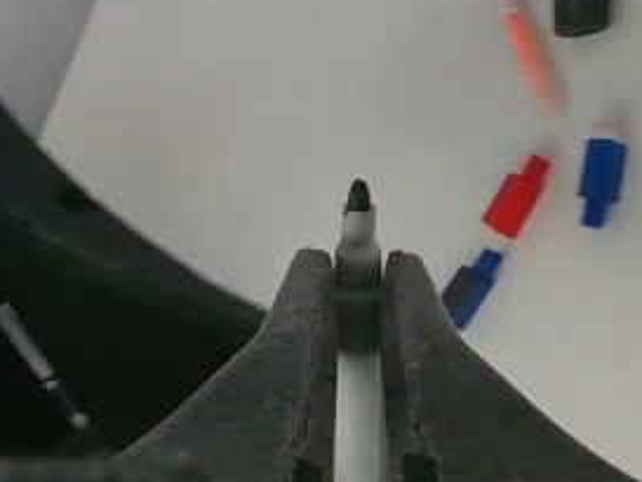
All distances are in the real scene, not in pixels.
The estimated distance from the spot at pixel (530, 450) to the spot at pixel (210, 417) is 2.7 cm.
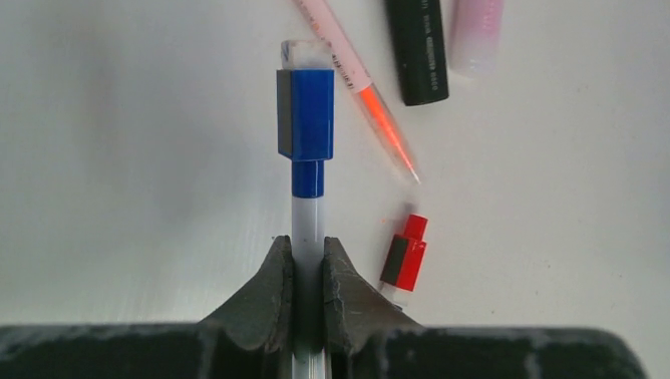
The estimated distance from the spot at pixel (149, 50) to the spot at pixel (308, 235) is 9.3 cm.
